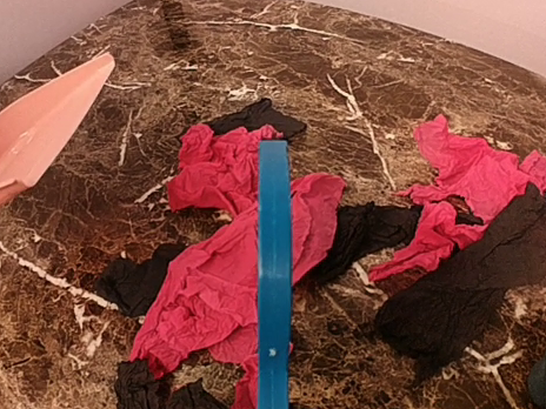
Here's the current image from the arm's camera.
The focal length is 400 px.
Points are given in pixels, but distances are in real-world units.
A straight line from point column 380, row 176 to point column 318, row 228 would be 85 mm long.
From the lens, point column 147, row 42 is about 515 mm away.
Measured from the camera, point column 380, row 176 is 313 mm away.
The range from the camera to point column 353, row 228 is 265 mm.
From the look of it, point column 318, row 228 is 261 mm from the camera.
Ranking point column 368, row 189 and point column 364, row 310 by depth, the farther comes out as point column 368, row 189.
